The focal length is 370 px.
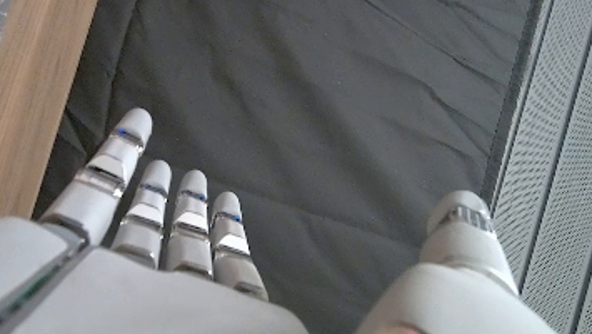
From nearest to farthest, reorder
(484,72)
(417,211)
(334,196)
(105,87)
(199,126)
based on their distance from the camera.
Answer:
(105,87), (199,126), (334,196), (417,211), (484,72)

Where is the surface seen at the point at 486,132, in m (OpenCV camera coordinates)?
(0.390, -0.064, 0.858)

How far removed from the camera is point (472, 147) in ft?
2.76

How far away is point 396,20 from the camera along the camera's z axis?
0.76m

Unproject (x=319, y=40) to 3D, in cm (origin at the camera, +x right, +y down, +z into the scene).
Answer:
(3.6, -20.8, 68.9)

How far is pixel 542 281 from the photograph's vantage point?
149.2 cm

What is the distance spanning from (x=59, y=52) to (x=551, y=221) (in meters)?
1.68

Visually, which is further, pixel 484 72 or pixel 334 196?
pixel 484 72

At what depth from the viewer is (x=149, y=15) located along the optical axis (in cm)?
56.6

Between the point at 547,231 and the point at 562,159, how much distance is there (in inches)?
10.21

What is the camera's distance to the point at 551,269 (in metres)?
1.49

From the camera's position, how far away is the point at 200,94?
604 mm

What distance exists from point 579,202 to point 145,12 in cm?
156.6

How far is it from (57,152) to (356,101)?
0.52 m

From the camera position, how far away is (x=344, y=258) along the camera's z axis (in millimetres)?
715

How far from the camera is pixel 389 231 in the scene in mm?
755

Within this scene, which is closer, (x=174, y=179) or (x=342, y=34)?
(x=174, y=179)

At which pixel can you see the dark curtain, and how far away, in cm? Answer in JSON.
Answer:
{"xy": [367, 52], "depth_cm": 73.2}
